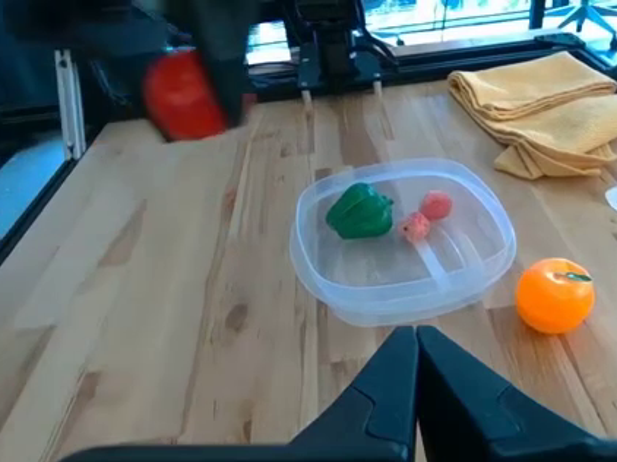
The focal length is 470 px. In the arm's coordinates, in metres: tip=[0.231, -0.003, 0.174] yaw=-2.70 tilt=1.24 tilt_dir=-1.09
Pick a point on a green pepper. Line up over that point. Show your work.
Green pepper: at (364, 209)
Where the gripper would land: below the picture
Offset right in the picture: about -0.030 m
Offset up in the picture: about 0.278 m
Picture right, in the arm's axes = (cos(yaw), sin(yaw)) = (cos(-2.70), sin(-2.70)) = (-0.904, -0.427)
Picture up, in the arm's axes = (-sin(yaw), cos(yaw)) = (0.427, -0.904)
Move = offset right * picture right + offset up * picture up = -0.030 * (-0.904, -0.427) + 0.278 * (0.427, -0.904) = (0.146, -0.239) m
New position = tip + move = (0.231, -0.003) + (0.146, -0.239) = (0.377, -0.242) m
Distance to move = sqrt(0.146^2 + (-0.239)^2) = 0.280 m
Lined up to begin with (within 0.02 m)? 0.280 >= 0.02, so no
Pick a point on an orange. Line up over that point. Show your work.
Orange: at (554, 293)
Where the gripper would land: below the picture
Offset right in the picture: about 0.102 m
Offset up in the picture: about 0.163 m
Picture right, in the arm's axes = (cos(yaw), sin(yaw)) = (cos(-2.70), sin(-2.70)) = (-0.904, -0.427)
Picture up, in the arm's axes = (-sin(yaw), cos(yaw)) = (0.427, -0.904)
Move = offset right * picture right + offset up * picture up = 0.102 * (-0.904, -0.427) + 0.163 * (0.427, -0.904) = (-0.023, -0.191) m
New position = tip + move = (0.231, -0.003) + (-0.023, -0.191) = (0.208, -0.194) m
Distance to move = sqrt((-0.023)^2 + (-0.191)^2) = 0.192 m
Lined up to begin with (within 0.02 m)? 0.192 >= 0.02, so no
